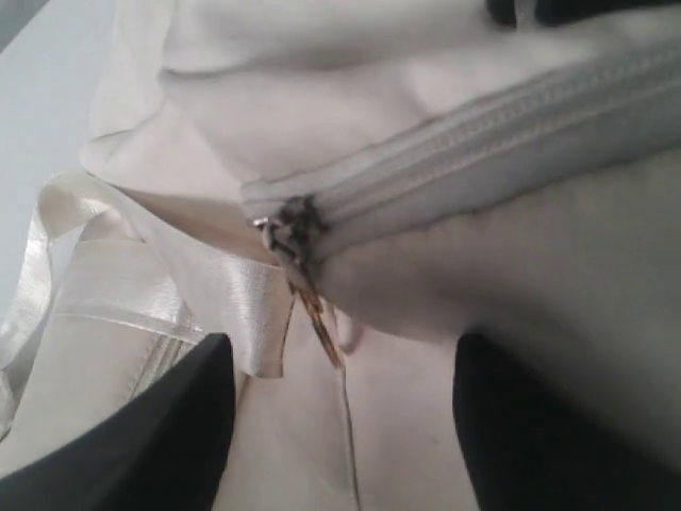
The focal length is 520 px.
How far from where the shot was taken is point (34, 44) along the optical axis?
408 millimetres

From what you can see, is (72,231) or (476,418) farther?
(72,231)

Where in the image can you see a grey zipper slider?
(289, 237)

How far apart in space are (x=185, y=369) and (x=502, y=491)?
6.1 centimetres

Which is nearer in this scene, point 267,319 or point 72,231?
point 267,319

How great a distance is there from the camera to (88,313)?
0.723 feet

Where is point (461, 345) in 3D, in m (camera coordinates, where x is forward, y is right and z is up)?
(0.114, 0.027, -0.025)

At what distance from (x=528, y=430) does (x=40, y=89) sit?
402 mm

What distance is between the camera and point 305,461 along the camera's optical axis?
0.576ft

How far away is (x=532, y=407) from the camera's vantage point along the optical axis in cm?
8.5

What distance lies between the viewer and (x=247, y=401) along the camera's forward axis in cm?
20.2

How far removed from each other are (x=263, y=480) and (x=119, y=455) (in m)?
0.127

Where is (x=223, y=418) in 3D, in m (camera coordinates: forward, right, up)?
(0.111, -0.024, -0.039)

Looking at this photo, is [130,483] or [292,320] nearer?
[130,483]

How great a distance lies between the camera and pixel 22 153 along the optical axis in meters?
0.344

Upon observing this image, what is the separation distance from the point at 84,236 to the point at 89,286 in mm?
33

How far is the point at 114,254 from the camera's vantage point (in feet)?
0.769

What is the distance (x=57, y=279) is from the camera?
25.5cm
